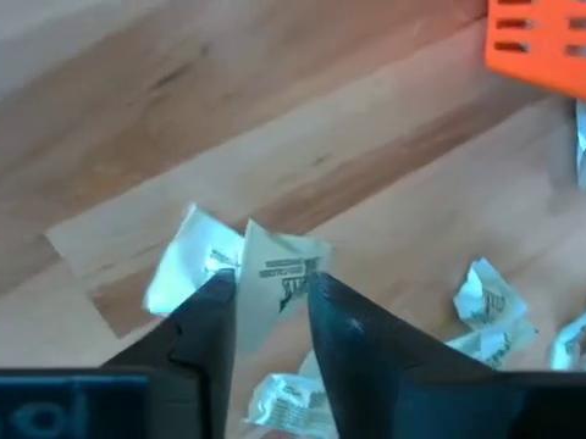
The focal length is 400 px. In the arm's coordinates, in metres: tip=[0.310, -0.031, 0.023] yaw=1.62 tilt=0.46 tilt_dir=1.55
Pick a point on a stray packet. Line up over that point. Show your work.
Stray packet: at (204, 250)
Spot straight below the gripper: (246, 263)
Error right in the image ≈ -0.011 m
Error up in the image ≈ 0.004 m
Image right, in the arm's axes = (cos(yaw), sin(yaw)) = (cos(1.62), sin(1.62)) = (-0.049, 0.999)
Image up, in the arm's axes = (-sin(yaw), cos(yaw)) = (-0.999, -0.049)
Move = error right · image right + error up · image up = -0.011 · (-0.049, 0.999) + 0.004 · (-0.999, -0.049) = (-0.003, -0.011) m
Goal = tip + move = (0.310, -0.031) + (-0.003, -0.011) = (0.307, -0.042) m
Length of the move = √((-0.003)² + (-0.011)²) = 0.011 m
Lined up before the move (within 0.02 m)? 0.011 < 0.02, so yes
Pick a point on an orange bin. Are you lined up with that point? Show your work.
Orange bin: at (557, 38)
Spot straight below the gripper: (246, 263)
Error right in the image ≈ 0.087 m
Error up in the image ≈ 0.066 m
Image right, in the arm's axes = (cos(yaw), sin(yaw)) = (cos(1.62), sin(1.62)) = (-0.049, 0.999)
Image up, in the arm's axes = (-sin(yaw), cos(yaw)) = (-0.999, -0.049)
Move = error right · image right + error up · image up = 0.087 · (-0.049, 0.999) + 0.066 · (-0.999, -0.049) = (-0.070, 0.084) m
Goal = tip + move = (0.310, -0.031) + (-0.070, 0.084) = (0.240, 0.053) m
Length of the move = √((-0.070)² + 0.084²) = 0.109 m
Lined up (within 0.02 m)? 0.109 ≥ 0.02, so no
